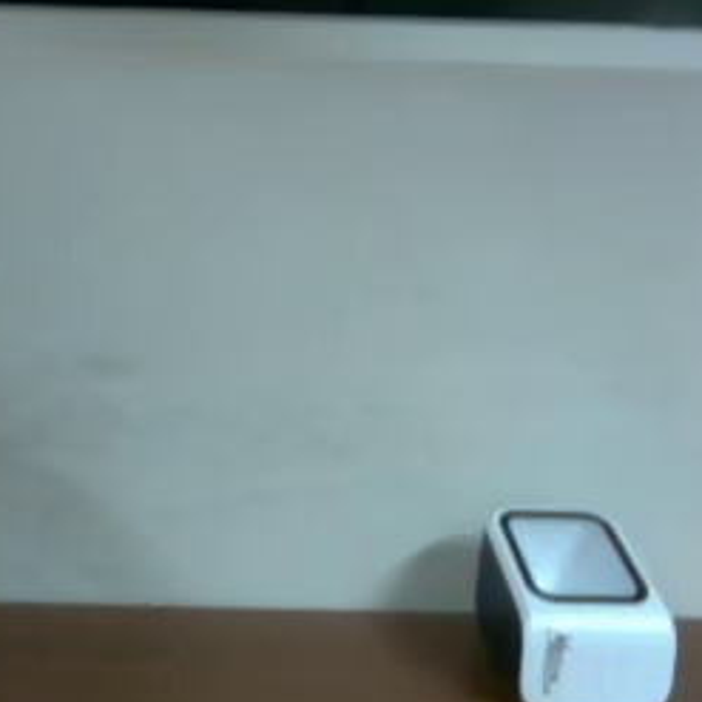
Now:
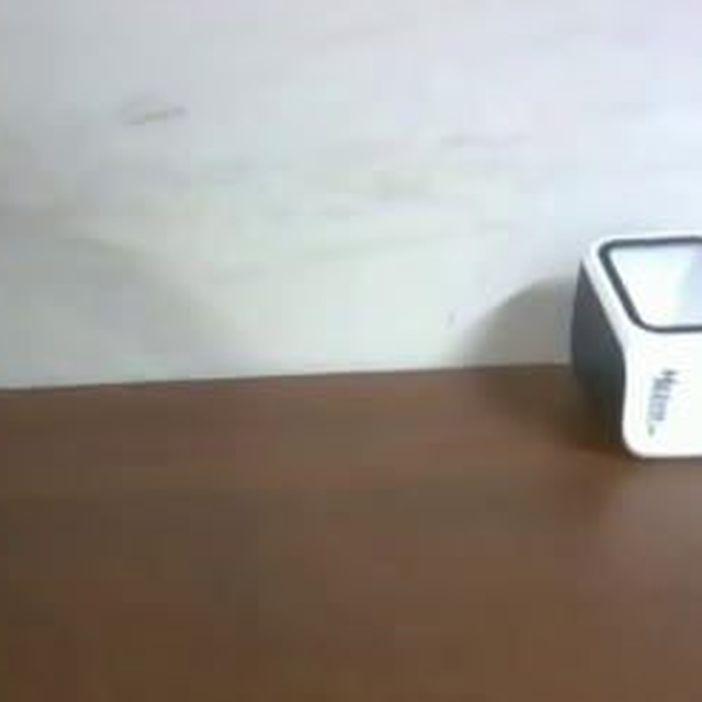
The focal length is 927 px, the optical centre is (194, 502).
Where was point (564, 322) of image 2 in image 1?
[469, 578]
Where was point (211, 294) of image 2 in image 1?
[148, 527]
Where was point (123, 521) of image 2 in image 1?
out of view
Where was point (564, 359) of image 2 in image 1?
[468, 611]
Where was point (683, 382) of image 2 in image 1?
[573, 647]
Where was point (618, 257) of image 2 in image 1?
[516, 526]
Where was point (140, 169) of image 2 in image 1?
[92, 411]
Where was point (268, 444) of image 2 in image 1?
[193, 677]
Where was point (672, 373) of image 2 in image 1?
[563, 638]
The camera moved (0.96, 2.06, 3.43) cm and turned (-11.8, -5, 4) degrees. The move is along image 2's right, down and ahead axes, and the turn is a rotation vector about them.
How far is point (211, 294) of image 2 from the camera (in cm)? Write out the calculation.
In image 1: (148, 527)
Lens distortion: small
Without the rotation = (148, 527) rotated by (11.8, 5, -4) degrees = (224, 335)
Parallax in y = 335 - 294 = 41 px
Pixels from centre = 335 - 502 = -167 px
Depth = (focal length * move down - pixels from centre * move ahead) / parallax = (927 * 2.06 - (-167) * 3.43) / 41 = (1909.62 - (-572.81)) / 41 = 2482.43 / 41 = 60.5 cm
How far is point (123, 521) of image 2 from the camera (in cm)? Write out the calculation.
In image 1: out of view, so can't triangulate
Depth by eye ~ 47.5 cm
